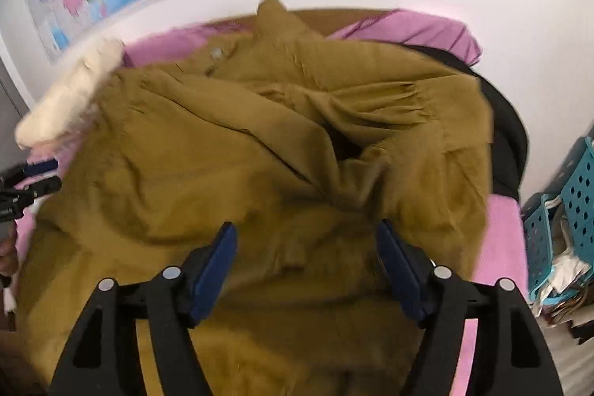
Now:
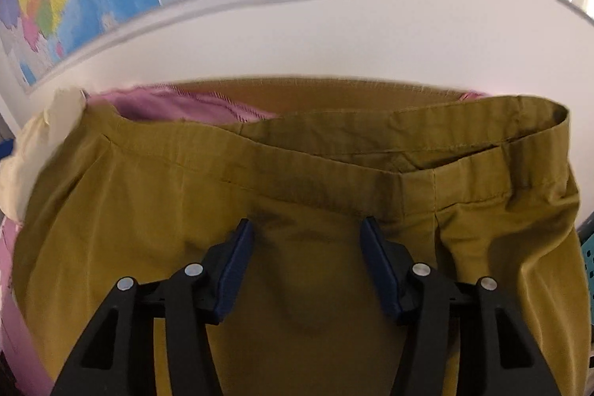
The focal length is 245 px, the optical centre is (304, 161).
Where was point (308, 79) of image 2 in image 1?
[291, 11]
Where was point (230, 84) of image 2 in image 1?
[241, 19]
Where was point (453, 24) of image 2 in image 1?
out of view
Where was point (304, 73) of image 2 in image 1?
[288, 7]
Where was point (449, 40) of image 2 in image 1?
out of view
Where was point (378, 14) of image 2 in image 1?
out of view
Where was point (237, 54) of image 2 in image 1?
out of view
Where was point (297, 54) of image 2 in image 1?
out of view
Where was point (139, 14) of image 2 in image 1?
out of view
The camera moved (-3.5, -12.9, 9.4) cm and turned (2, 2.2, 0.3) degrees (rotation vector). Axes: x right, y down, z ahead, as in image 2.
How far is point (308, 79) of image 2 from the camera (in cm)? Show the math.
In image 1: (291, 11)
Lens distortion: too large to triangulate
Depth ≈ 21.3 cm
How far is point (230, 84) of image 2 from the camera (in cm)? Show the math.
In image 1: (241, 19)
Lens distortion: too large to triangulate
Depth ≈ 23.1 cm
